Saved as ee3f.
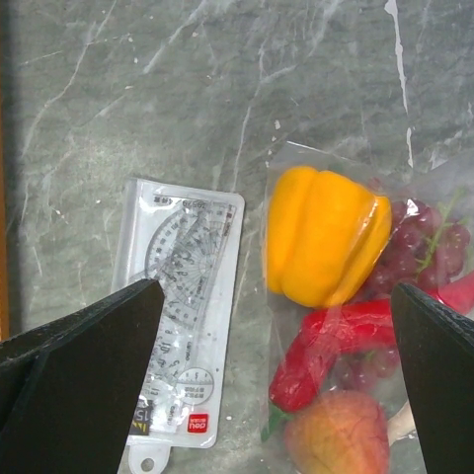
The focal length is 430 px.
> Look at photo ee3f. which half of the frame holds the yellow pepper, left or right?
right
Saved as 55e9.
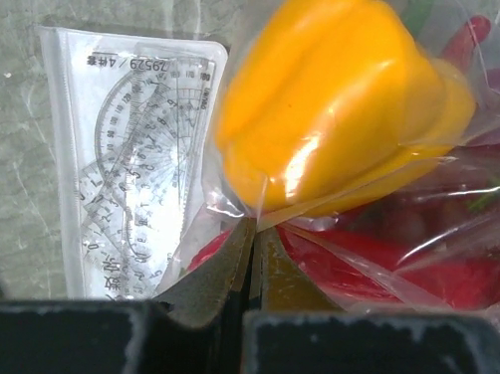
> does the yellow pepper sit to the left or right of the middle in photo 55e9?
right
